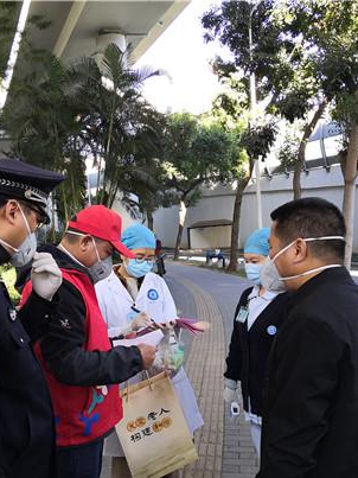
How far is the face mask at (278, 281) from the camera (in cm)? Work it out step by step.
Edge pixels: (260, 277), (344, 240)
True size ≈ 24.7 cm
Size in the image = sqrt((344 - 260)^2 + (277 - 240)^2) = 92 px
Focal length ≈ 550 px
Distance from the camera = focal length * true size / size in the image = 550 * 24.7 / 92 = 147.7 cm
